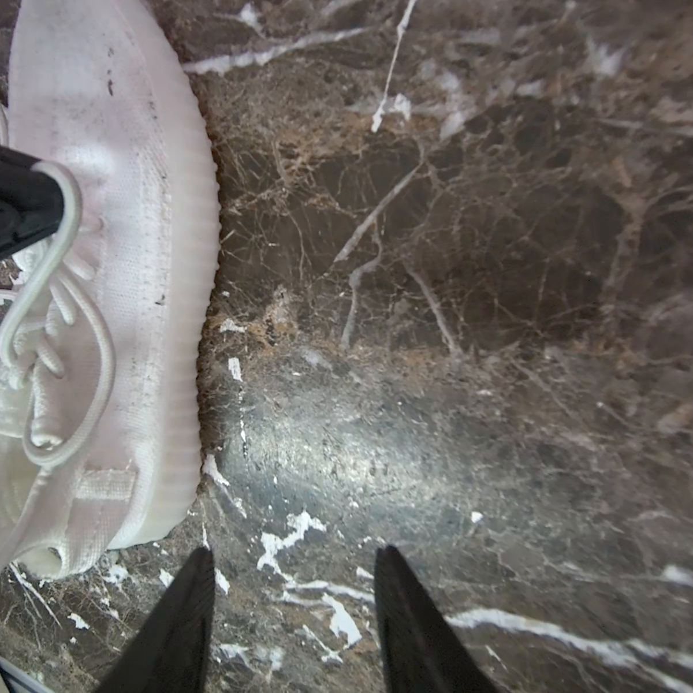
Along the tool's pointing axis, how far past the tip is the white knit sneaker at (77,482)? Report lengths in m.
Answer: Around 0.06 m to go.
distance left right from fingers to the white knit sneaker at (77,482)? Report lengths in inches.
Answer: 3 in to the left or so.
